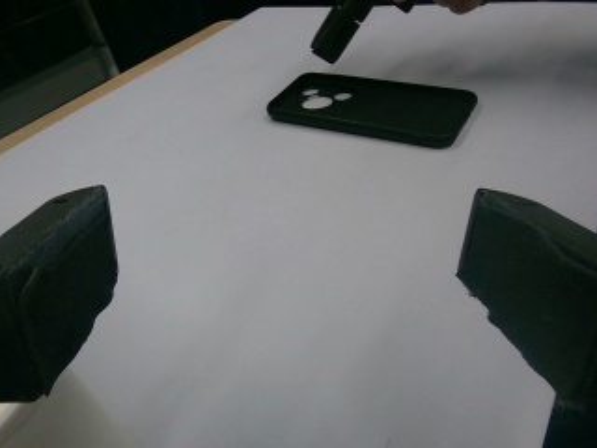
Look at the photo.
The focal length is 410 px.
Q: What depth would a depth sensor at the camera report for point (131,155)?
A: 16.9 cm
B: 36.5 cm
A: B
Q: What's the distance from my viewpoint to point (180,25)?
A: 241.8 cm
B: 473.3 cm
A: A
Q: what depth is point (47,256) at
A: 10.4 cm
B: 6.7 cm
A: B
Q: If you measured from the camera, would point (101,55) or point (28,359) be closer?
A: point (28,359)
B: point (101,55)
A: A
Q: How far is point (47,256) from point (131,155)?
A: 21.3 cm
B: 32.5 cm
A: B
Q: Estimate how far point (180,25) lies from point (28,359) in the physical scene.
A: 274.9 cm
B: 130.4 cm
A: A
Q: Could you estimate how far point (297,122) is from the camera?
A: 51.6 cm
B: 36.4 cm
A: B
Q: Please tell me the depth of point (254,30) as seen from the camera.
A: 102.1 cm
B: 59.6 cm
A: B
